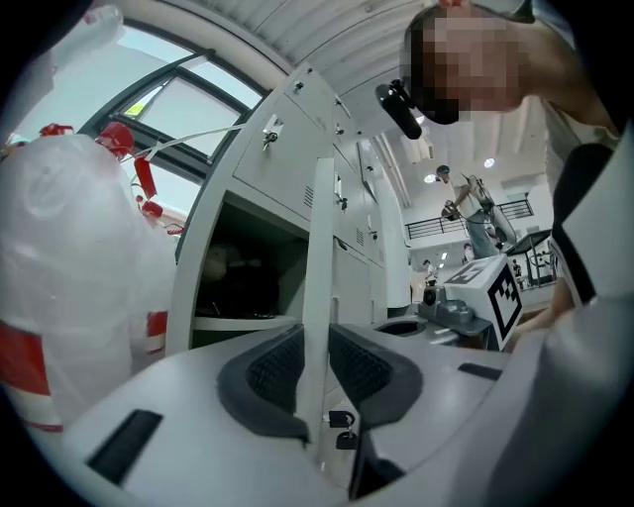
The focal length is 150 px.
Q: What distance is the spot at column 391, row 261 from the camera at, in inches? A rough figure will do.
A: 34 in
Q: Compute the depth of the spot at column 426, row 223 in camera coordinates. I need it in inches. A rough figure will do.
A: 191 in
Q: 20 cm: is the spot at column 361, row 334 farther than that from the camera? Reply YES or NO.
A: NO
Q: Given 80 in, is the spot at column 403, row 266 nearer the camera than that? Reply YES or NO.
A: YES
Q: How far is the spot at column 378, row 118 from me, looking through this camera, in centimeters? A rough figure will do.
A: 149 cm
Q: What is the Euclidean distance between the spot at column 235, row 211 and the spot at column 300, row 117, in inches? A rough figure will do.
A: 16 in
